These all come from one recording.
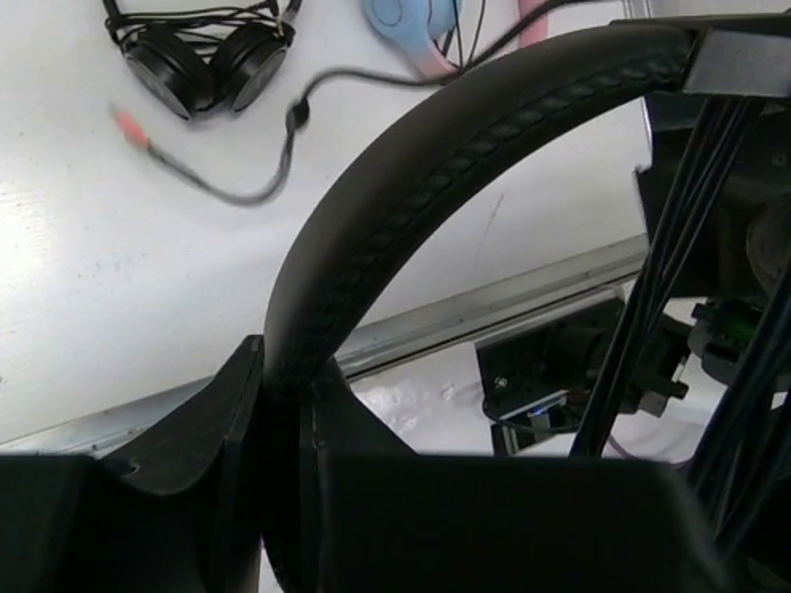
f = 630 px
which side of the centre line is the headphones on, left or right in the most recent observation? left
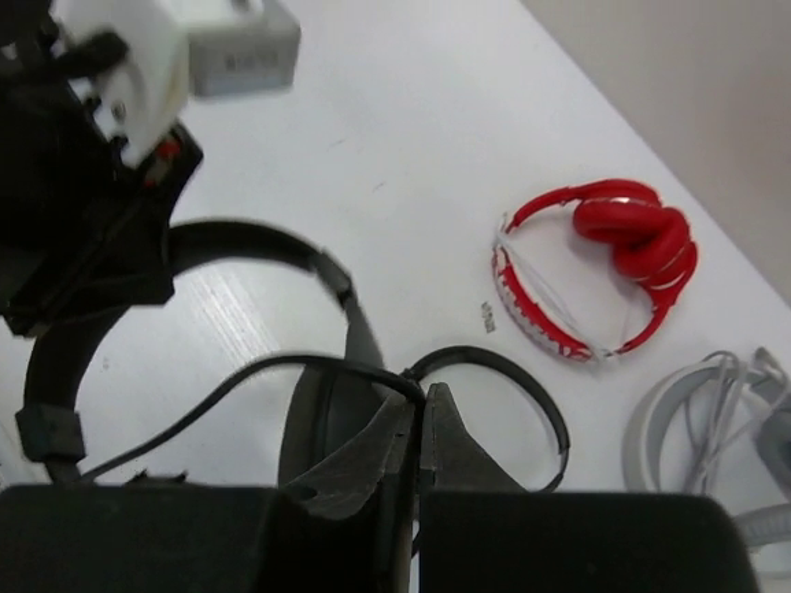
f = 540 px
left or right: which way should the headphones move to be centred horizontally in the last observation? left
